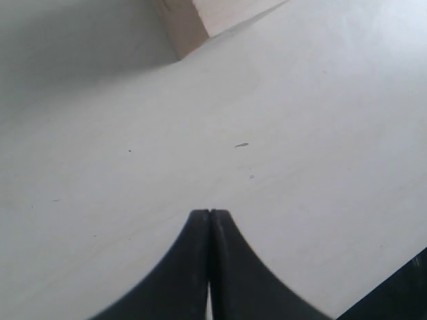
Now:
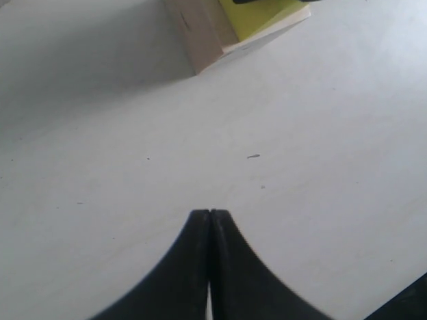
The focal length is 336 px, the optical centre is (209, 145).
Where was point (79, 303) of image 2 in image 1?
[61, 305]
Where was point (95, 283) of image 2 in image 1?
[78, 284]
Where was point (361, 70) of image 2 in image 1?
[352, 51]
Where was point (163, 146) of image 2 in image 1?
[146, 138]
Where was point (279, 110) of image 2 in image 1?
[268, 96]
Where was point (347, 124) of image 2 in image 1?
[338, 108]
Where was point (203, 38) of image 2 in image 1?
[186, 20]
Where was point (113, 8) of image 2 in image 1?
out of view
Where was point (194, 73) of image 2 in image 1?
[177, 58]
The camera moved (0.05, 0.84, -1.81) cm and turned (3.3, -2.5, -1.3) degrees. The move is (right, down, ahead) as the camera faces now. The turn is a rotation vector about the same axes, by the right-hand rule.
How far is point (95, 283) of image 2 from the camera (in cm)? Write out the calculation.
Match in image 1: (78, 284)
Lens distortion: small
Without the rotation = (78, 284) rotated by (-3.3, 2.5, 1.3) degrees = (88, 302)
Shift in y = 302 − 283 = 19 px
Pixels from centre = 302 − 145 = 157 px
Depth = (focal length × move down − pixels from centre × move ahead) ÷ shift = (336 × 0.84 − 157 × (-1.81)) ÷ 19 = (282.24 − (-284.17)) ÷ 19 = 566.41 ÷ 19 = 29.8 cm
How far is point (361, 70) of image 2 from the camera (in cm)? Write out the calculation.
Match in image 1: (352, 51)
Lens distortion: small
Without the rotation = (352, 51) rotated by (-3.3, 2.5, 1.3) degrees = (369, 73)
Shift in x = 369 − 361 = 8 px, too small to triangulate
Estimated depth ≈ 36.7 cm
